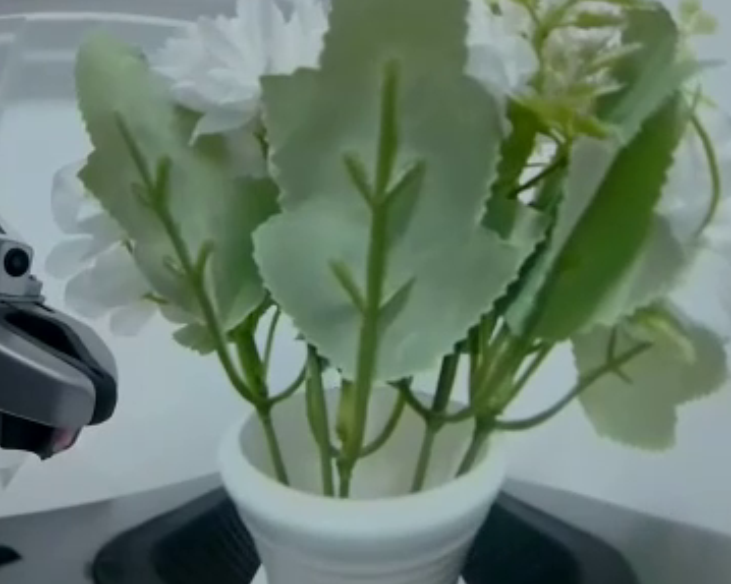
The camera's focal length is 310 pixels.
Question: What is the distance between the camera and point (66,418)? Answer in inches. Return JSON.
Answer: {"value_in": 3.6}

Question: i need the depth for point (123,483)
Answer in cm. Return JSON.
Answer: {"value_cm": 27.1}

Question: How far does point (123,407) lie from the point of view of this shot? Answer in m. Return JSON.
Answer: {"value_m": 0.366}

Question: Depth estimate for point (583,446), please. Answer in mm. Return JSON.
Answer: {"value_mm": 270}

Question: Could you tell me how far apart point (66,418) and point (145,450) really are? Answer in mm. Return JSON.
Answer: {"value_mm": 354}

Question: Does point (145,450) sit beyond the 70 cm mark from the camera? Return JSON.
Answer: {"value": false}

